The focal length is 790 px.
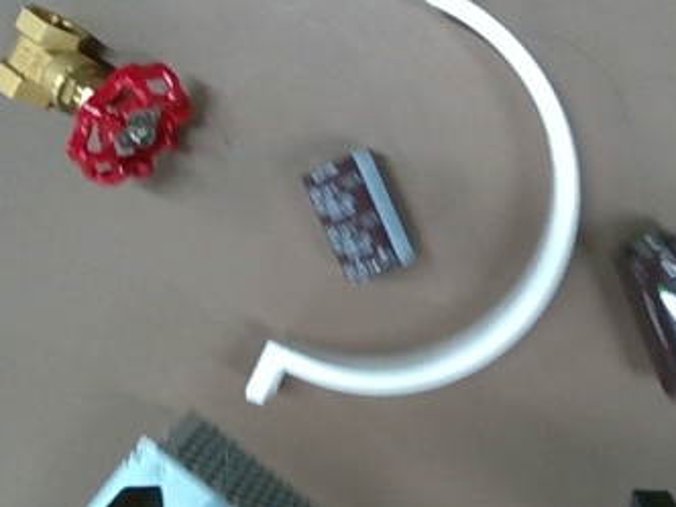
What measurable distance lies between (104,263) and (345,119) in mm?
123

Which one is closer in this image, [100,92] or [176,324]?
[100,92]

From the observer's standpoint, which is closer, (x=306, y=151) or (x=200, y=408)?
(x=306, y=151)

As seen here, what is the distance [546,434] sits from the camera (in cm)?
33.3

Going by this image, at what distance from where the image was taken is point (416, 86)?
315 mm

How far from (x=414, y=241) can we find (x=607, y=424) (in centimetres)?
11.4

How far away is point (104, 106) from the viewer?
30.0 centimetres

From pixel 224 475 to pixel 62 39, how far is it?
18.8cm

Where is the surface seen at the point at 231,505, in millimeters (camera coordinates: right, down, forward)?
(-42, 102, 330)

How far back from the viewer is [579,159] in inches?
12.10

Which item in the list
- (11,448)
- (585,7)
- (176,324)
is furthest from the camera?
(11,448)

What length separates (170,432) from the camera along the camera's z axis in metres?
0.349

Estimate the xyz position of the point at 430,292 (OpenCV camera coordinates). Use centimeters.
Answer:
(4.0, 1.6, 33.1)

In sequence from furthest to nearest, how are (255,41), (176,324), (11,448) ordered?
1. (11,448)
2. (176,324)
3. (255,41)

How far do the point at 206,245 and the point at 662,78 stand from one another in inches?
7.87

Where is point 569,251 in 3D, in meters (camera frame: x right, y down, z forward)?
(0.095, -0.001, 0.315)

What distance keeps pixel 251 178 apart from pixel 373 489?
14.7 centimetres

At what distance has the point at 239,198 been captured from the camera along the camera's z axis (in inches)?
13.35

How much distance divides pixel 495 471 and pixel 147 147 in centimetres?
19.9

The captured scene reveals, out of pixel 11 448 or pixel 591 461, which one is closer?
pixel 591 461

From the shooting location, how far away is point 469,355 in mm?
313

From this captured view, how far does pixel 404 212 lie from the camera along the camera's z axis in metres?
0.326

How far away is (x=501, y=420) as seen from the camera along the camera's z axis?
336mm
